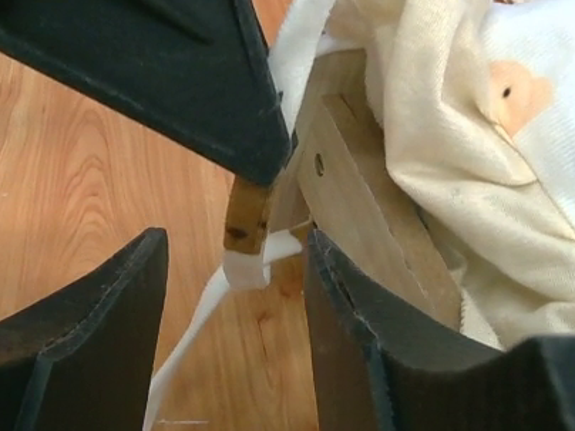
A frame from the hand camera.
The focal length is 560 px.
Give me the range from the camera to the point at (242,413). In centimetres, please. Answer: The depth is 26.0 cm.
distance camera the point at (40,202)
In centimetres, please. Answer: The depth is 31.0 cm.
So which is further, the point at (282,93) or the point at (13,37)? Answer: The point at (282,93) is further.
